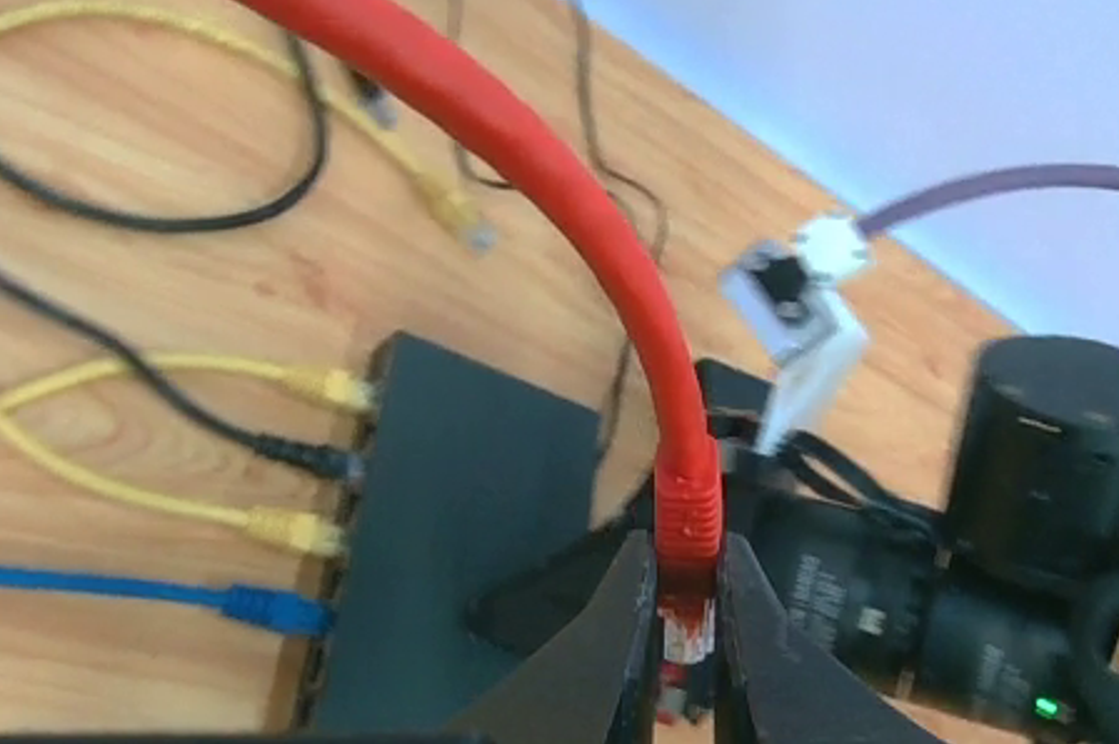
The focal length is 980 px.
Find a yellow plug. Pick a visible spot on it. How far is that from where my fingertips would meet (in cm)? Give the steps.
Where the fingertips would meet: at (686, 560), depth ≈ 14.9 cm
Yellow plug: at (308, 533), depth ≈ 33.6 cm
Forward = object depth − fingertip depth = 33.6 − 14.9 = 18.7 cm
Right of the fingertips ≈ -13.2 cm
Down from the fingertips ≈ 1.6 cm
Distance = √(forward² + right² + down²) = √(18.7² + (-13.2)² + 1.6²) = 22.9 cm
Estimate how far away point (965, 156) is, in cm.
64.7
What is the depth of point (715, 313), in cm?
54.7
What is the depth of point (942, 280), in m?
0.736
